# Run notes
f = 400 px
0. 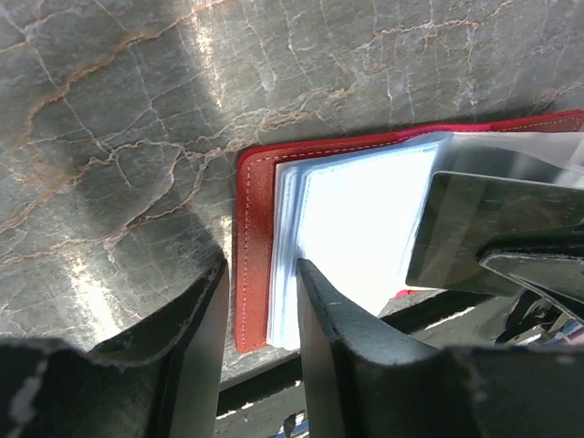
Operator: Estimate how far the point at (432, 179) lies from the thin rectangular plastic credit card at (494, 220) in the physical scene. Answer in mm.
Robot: about 36 mm
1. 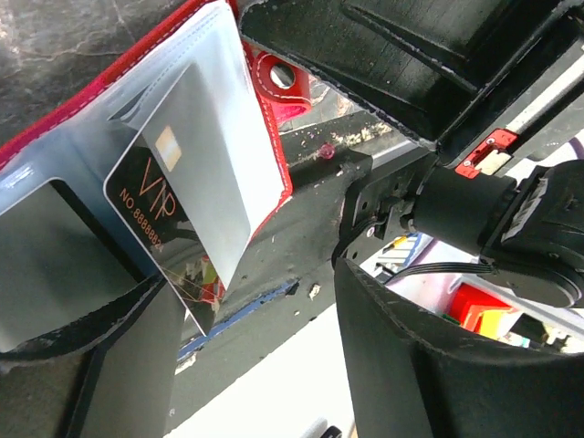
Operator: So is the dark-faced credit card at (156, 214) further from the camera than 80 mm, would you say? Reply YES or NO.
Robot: YES
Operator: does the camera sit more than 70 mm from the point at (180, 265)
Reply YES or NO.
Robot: YES
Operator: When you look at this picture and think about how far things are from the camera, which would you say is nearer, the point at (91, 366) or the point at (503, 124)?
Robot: the point at (91, 366)
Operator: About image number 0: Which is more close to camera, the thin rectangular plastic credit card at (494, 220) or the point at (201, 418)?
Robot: the point at (201, 418)
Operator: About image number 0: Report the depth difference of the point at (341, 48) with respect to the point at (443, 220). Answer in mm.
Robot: about -58 mm
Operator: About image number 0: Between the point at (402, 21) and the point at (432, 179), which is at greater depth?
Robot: the point at (432, 179)
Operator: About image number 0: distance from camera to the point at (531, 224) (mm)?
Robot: about 171 mm
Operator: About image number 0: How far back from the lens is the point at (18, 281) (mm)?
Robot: about 114 mm
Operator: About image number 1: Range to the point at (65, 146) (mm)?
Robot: about 106 mm
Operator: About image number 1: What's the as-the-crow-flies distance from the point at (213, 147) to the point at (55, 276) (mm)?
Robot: about 69 mm
